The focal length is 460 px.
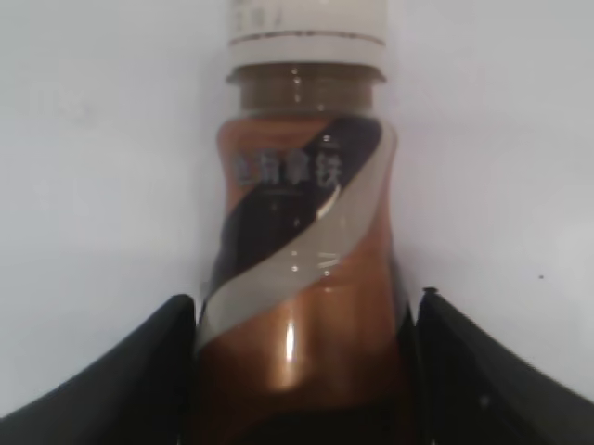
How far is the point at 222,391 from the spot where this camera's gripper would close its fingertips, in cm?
3.7

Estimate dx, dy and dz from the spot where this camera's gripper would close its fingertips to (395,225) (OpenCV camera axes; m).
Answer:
(0.026, -0.026, 0.009)

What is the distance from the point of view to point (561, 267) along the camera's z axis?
13.0 centimetres

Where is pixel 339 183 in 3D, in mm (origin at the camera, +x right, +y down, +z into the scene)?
(8, -4, 84)

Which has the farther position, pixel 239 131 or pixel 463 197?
pixel 463 197

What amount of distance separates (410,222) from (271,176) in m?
0.058

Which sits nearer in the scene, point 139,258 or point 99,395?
point 99,395

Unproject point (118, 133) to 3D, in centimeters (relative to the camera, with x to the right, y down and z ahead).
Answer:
(-4.9, -2.0, 12.6)

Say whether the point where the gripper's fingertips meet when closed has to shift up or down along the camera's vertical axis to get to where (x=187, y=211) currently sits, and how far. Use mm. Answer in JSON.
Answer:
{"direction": "up", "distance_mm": 30}

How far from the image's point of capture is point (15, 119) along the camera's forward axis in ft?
0.413

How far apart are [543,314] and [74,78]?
0.481ft

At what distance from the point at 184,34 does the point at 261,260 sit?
0.069 metres

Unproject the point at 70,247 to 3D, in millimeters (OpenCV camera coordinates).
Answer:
(-65, 12, 133)

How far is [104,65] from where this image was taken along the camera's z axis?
0.122 m

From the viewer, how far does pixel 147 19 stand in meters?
0.120

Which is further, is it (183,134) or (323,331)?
(183,134)

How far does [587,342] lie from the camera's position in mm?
135

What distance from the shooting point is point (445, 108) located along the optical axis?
123 mm

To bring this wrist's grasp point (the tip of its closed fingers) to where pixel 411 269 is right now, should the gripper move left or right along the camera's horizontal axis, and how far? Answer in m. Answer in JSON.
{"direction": "right", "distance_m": 0.031}

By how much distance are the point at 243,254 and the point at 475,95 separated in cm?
7.7

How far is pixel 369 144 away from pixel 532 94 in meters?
0.063

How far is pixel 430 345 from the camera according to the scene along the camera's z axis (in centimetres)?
10.5

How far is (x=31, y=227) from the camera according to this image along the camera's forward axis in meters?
0.132

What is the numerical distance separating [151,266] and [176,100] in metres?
0.048

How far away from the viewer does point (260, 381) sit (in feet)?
0.276
